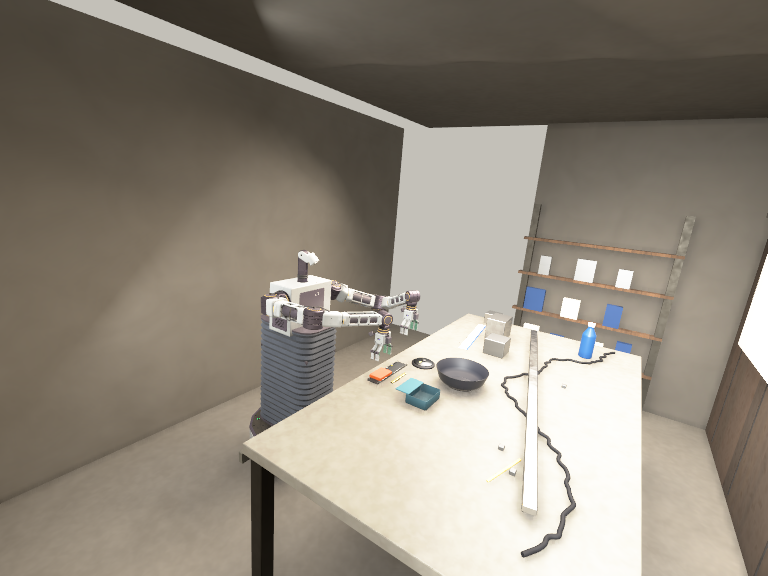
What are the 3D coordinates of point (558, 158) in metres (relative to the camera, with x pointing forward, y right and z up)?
(3.600, 1.666, 1.236)

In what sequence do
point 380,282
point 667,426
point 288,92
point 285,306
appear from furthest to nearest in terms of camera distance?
point 380,282
point 667,426
point 288,92
point 285,306

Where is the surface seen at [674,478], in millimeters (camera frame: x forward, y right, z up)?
(2661, 2049, -1344)

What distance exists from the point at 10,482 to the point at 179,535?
1.013m

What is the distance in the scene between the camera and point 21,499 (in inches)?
81.56

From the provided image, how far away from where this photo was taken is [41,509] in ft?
6.632

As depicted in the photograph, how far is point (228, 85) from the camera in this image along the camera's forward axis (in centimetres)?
262.0

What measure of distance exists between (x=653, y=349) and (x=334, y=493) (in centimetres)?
329.7

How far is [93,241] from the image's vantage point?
7.049 feet

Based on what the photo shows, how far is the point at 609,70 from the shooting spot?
6.948 ft

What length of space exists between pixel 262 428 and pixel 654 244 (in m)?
3.504

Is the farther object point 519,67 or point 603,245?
point 603,245

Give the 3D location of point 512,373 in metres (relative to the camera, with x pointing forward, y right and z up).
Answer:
(2.307, 0.786, -0.523)

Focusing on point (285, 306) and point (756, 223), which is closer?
point (285, 306)

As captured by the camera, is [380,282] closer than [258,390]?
No

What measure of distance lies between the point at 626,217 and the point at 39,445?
456.0cm

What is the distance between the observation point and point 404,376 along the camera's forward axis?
7.074 ft

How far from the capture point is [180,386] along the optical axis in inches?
109.21

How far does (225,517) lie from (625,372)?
256.9 cm

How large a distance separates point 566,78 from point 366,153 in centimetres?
215.6

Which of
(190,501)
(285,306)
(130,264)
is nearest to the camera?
(285,306)

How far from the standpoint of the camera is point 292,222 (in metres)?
3.353

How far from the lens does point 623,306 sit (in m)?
3.497
